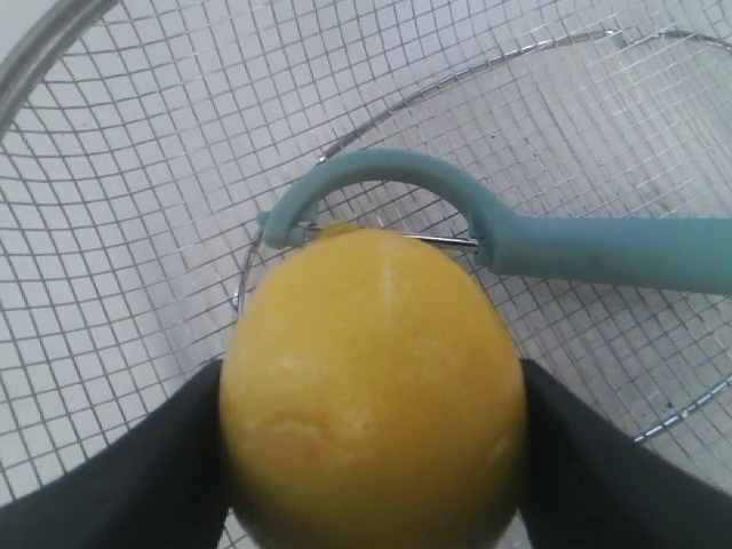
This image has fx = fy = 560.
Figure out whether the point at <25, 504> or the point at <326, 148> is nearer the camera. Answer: point at <25, 504>
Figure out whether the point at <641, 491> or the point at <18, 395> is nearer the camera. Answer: point at <641, 491>
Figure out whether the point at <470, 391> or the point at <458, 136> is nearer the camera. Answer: point at <470, 391>
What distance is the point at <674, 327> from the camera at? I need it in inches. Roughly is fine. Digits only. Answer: 7
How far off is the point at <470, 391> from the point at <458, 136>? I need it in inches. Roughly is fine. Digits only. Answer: 5
